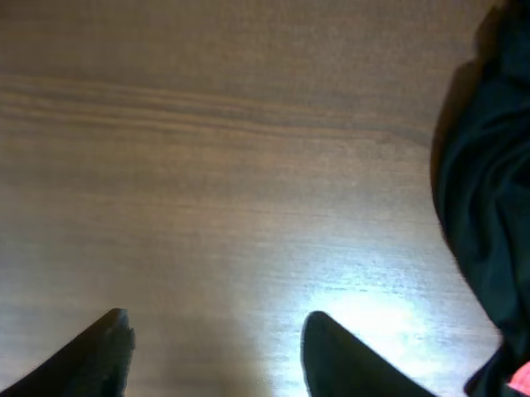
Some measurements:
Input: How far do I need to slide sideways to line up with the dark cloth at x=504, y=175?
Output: 25.5 cm right.
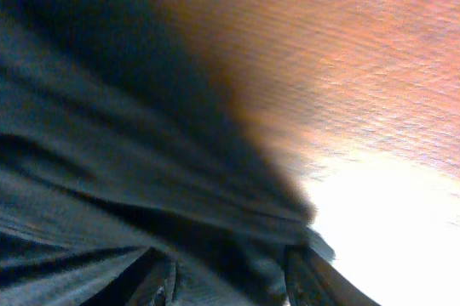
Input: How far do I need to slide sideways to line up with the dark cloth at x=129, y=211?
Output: 4.0 cm left.
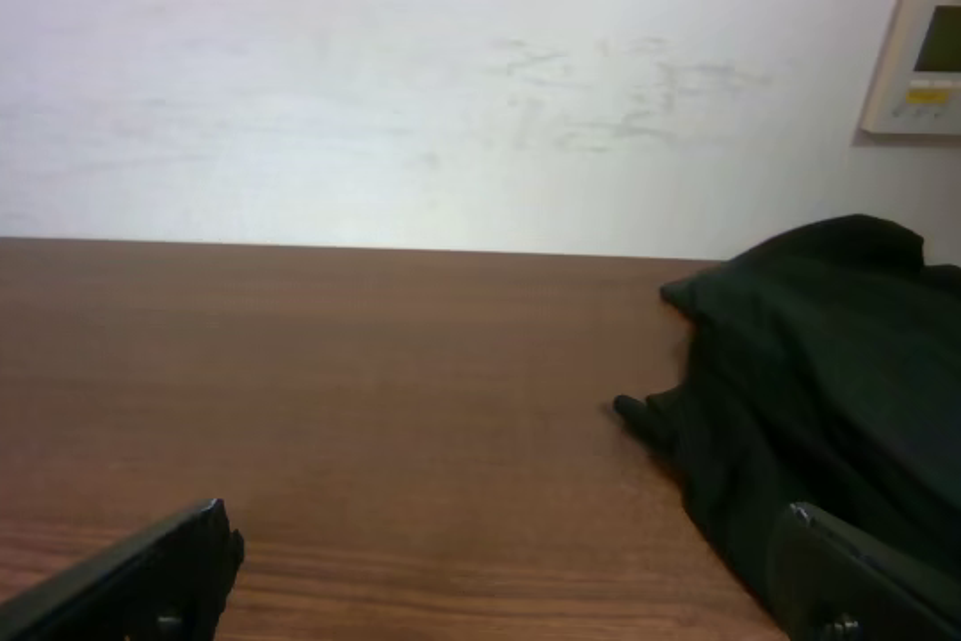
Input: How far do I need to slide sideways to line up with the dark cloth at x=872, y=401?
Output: 23.8 cm right.
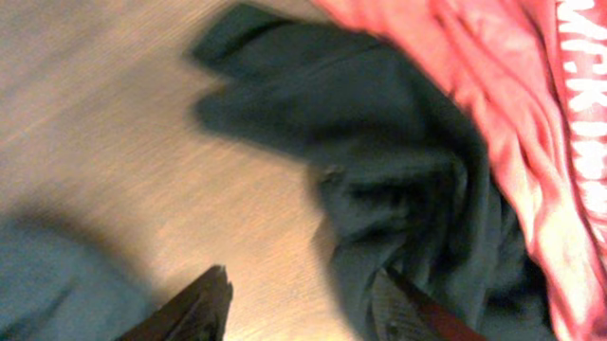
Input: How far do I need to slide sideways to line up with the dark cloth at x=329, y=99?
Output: 2.0 cm right.
